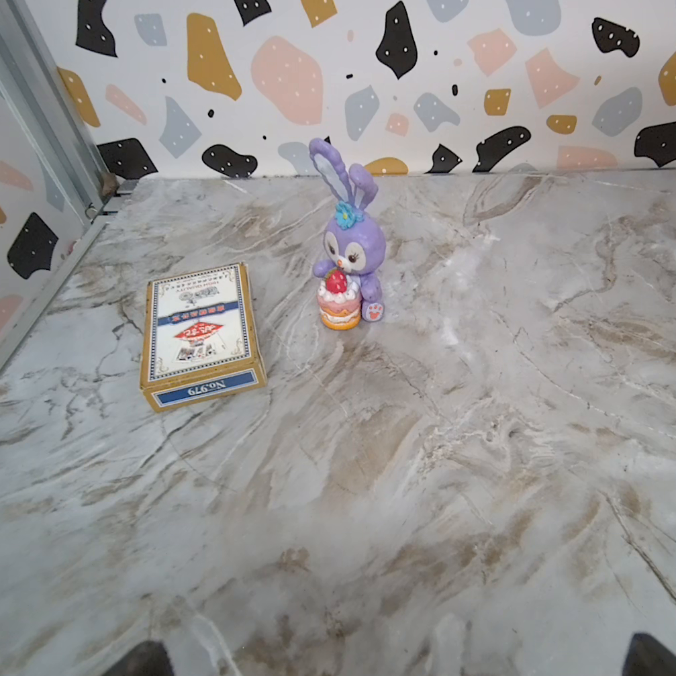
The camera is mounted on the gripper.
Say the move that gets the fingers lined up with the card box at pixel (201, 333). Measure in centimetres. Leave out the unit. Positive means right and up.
-10.8, 0.9
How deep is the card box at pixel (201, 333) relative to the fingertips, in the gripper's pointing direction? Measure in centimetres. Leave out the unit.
17.6
